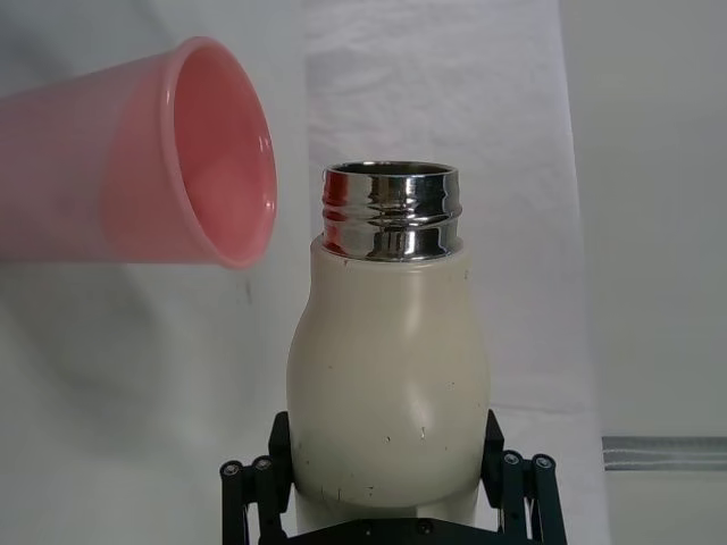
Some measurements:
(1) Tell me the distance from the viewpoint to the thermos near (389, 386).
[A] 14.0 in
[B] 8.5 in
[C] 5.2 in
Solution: [C] 5.2 in
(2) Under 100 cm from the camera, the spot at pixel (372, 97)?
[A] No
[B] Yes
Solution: [B] Yes
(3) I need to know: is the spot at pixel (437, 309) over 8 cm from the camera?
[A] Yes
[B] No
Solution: [A] Yes
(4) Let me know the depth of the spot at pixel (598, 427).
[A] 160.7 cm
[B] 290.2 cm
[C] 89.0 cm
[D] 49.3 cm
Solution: [D] 49.3 cm
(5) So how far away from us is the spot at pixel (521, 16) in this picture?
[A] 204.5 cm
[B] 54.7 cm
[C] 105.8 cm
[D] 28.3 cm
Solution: [B] 54.7 cm
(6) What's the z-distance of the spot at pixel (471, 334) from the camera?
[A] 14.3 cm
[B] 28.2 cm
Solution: [A] 14.3 cm
